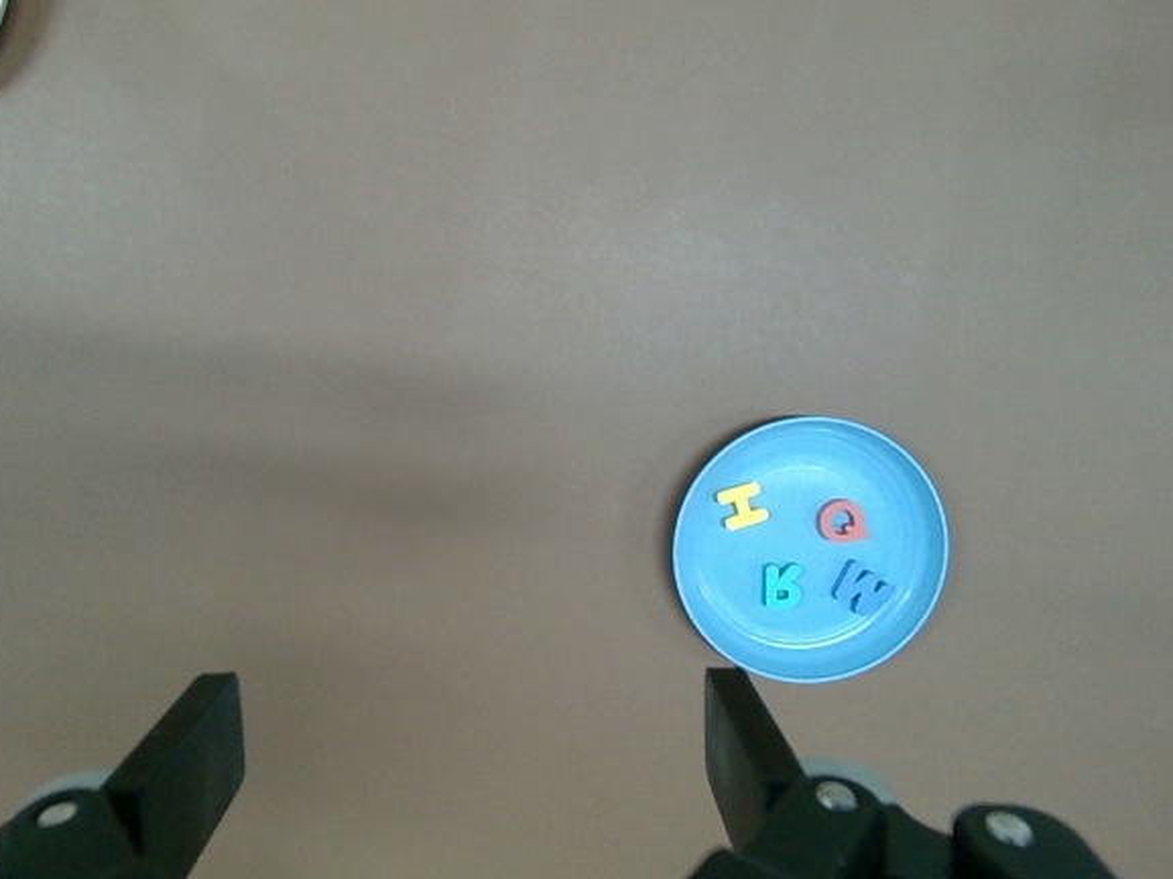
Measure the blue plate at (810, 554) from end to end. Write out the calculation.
Actual size ≈ 19.6 cm
Endpoints: (673, 549), (948, 549)
Size in pixels = 948 - 673 = 275 px
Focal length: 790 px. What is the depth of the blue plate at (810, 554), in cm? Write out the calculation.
Depth = focal length * actual size / size in pixels = 790 * 19.6 / 275 = 56.3 cm
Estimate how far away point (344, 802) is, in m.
0.624
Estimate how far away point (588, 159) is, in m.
0.567
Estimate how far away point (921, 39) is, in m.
0.549
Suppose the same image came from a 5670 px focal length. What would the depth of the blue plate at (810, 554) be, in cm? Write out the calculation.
Depth = focal length * actual size / size in pixels = 5670 * 19.6 / 275 = 404.1 cm
